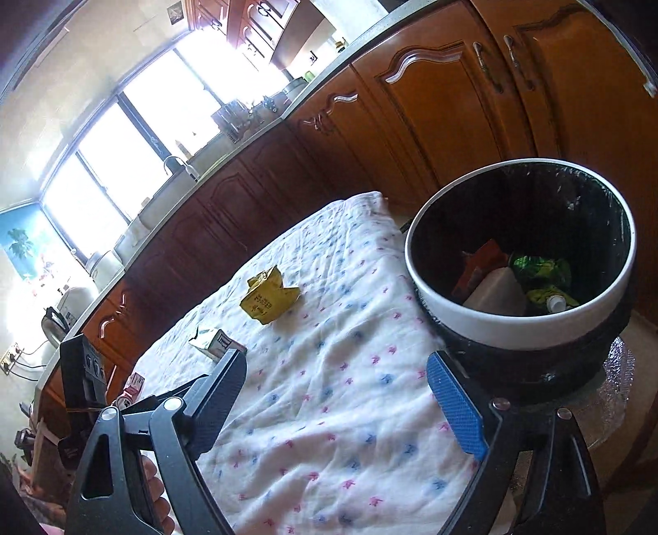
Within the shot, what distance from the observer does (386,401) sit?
0.156 metres

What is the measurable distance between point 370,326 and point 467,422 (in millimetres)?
143

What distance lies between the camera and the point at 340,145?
109.1cm

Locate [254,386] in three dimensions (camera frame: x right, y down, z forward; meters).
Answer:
(-0.086, 0.113, 0.247)

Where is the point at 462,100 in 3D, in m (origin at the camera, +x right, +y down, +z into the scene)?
(0.292, -0.414, 0.417)

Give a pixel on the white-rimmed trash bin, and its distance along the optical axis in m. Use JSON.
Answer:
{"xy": [522, 324], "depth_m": 0.103}

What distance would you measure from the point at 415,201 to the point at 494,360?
3.082 feet

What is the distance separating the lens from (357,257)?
11.57 inches

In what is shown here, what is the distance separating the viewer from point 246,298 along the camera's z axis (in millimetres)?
288

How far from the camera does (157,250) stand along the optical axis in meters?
1.388

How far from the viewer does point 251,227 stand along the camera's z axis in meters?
1.573

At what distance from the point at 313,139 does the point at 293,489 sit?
147.5 centimetres

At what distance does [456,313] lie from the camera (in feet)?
0.452

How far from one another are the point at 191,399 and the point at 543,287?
311 millimetres

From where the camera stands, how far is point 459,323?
143 mm

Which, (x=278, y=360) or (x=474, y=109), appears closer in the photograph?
(x=278, y=360)

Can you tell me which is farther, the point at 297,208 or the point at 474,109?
the point at 297,208

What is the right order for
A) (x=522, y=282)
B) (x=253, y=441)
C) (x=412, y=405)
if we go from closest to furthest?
1. (x=412, y=405)
2. (x=253, y=441)
3. (x=522, y=282)
